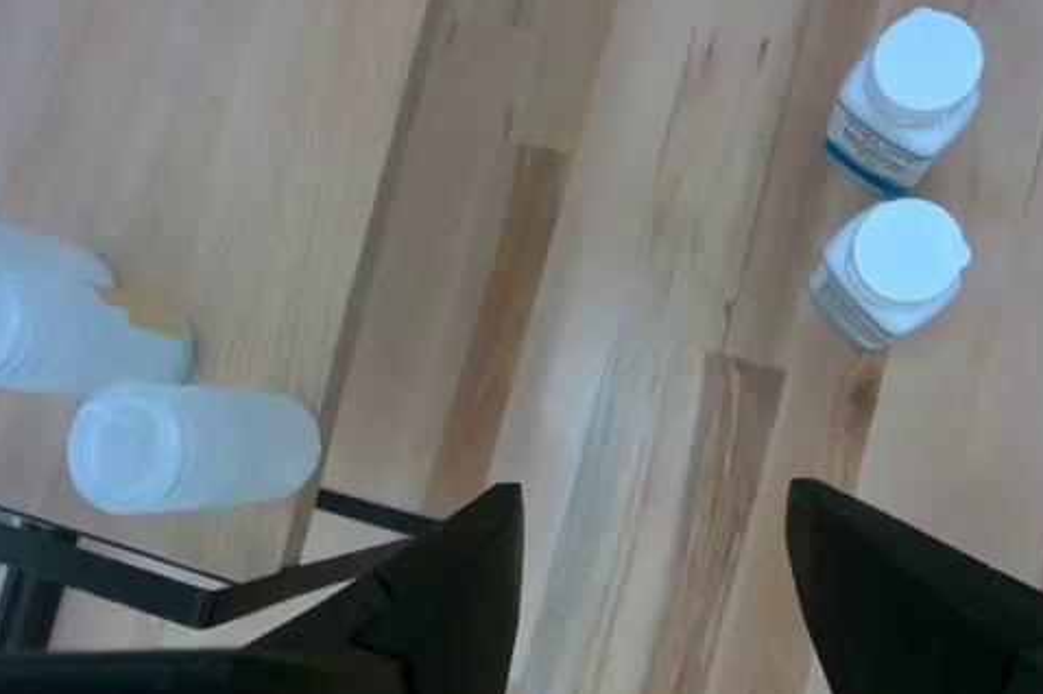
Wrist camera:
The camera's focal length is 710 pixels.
The bottle located at column 910, row 92 would fall on which page of a book spread, right or left, if the image is printed as-is? Answer: right
Does moving the bottle located at column 910, row 92 to the image centre require increasing its x-coordinate? Answer: no
Measuring x from the photo's centre, increasing to the right, is the white cap located at column 910, row 243's horizontal error negative or positive? Answer: positive
